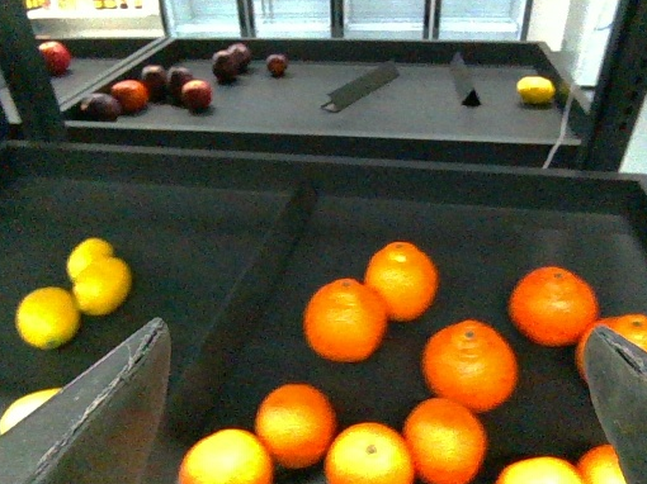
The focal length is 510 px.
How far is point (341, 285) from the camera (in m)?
0.596
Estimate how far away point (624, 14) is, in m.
0.727
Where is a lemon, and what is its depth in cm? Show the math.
Pixel: (48, 317)
Opposite edges: (47, 288), (47, 349)
Apparent span = 349 - 288 = 61 px
True span: about 7.8 cm
Depth = focal length * true span / apparent span = 510 * 7.8 / 61 = 65.2 cm
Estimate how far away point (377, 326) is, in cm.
58.2
